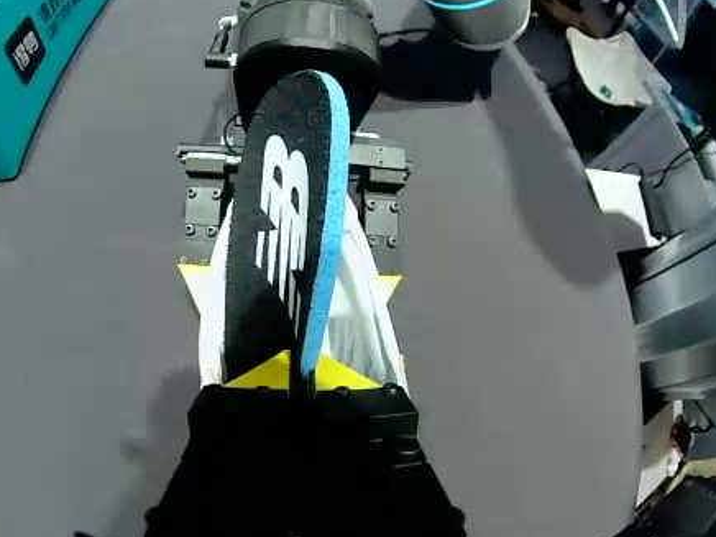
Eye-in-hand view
Who's closer to the camera, pixel (174, 396) or pixel (178, 238)? pixel (174, 396)
Who's closer to the camera, pixel (529, 390) or pixel (523, 224)? pixel (529, 390)
Who's closer to the camera, pixel (388, 133) or pixel (220, 194)? pixel (220, 194)
distance camera pixel (565, 301) 28.1cm
how far pixel (388, 133) from pixel (529, 390) 25.1cm
Give me the direct distance from pixel (174, 396) to pixel (220, 194). 13.2cm
